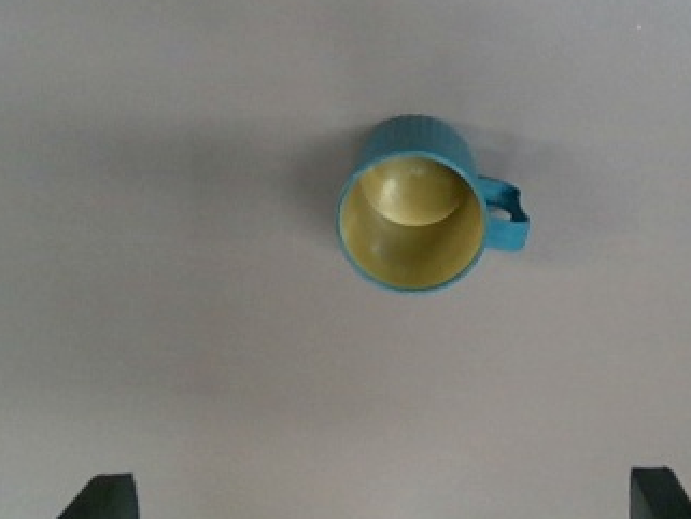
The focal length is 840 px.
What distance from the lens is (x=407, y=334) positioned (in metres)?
0.576

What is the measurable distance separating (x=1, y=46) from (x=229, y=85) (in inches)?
5.62

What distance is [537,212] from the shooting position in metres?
0.531

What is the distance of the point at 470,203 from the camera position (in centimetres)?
51.3

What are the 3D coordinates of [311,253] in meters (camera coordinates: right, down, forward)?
(-0.021, -0.005, 0.561)

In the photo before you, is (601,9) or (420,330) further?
(420,330)

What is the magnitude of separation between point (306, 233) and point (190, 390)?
0.487 feet

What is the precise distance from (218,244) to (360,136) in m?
0.121

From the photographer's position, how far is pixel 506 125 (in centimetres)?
51.1

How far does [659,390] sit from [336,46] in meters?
0.323

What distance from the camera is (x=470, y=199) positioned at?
0.518 m

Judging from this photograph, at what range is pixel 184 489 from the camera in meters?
0.648

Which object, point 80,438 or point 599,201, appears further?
point 80,438

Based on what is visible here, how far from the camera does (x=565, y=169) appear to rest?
51.7cm

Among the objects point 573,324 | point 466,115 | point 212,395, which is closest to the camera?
point 466,115

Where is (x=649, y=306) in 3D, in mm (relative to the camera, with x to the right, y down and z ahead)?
(204, 32, 546)

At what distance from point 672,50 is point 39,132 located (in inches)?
15.79

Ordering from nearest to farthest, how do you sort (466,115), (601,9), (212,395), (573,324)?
1. (601,9)
2. (466,115)
3. (573,324)
4. (212,395)

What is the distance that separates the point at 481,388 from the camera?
23.07 inches

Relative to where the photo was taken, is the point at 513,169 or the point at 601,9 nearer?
the point at 601,9

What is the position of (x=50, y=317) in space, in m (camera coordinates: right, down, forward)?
(-0.200, 0.038, 0.603)

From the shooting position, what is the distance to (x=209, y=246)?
568 millimetres

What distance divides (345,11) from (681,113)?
21.7 cm
